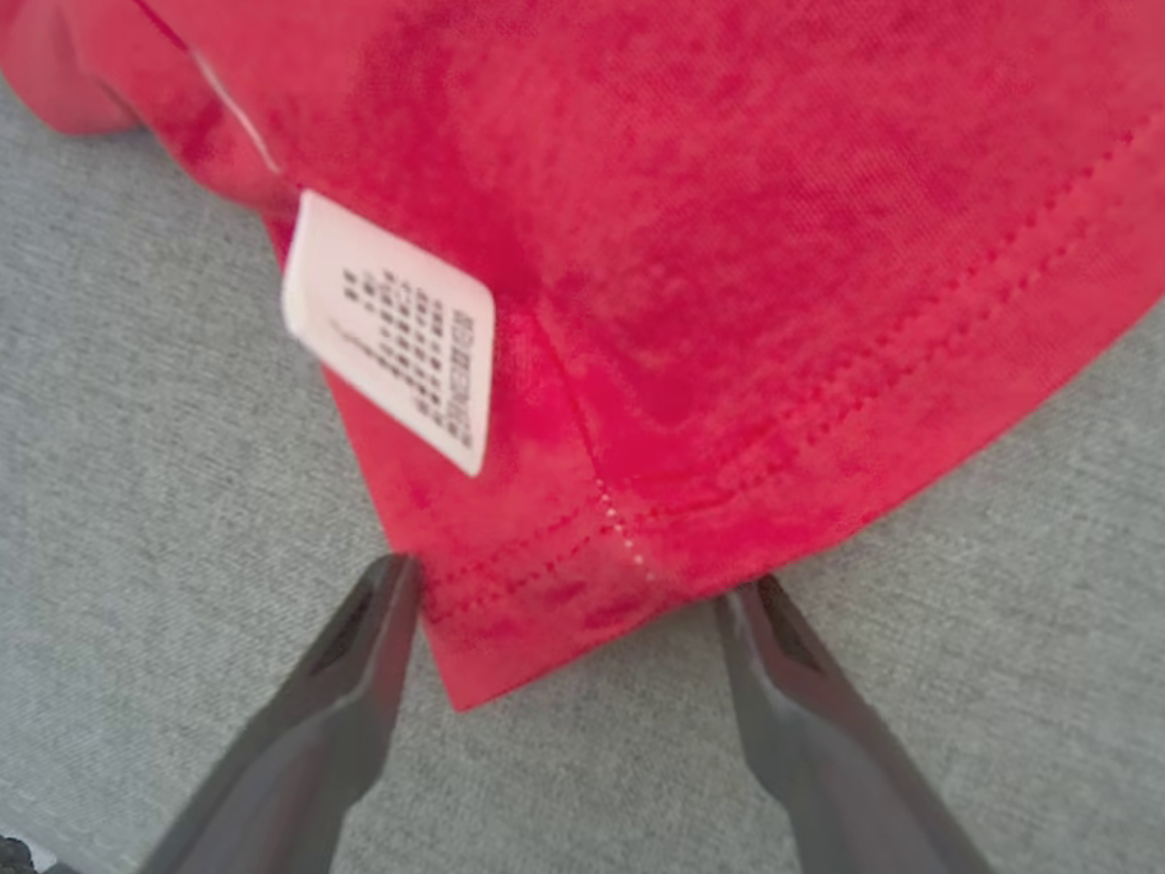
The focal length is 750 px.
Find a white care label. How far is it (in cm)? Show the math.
Pixel: (391, 329)
Edges: (292, 241), (491, 391)
Apparent span = sqrt((491 - 292)**2 + (391 - 241)**2) = 249 px
True span ~ 2.6 cm
Depth = focal length * true span / apparent span = 750 * 2.6 / 249 = 7.8 cm
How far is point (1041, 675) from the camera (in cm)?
9.2
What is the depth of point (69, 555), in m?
0.122
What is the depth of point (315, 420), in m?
0.113
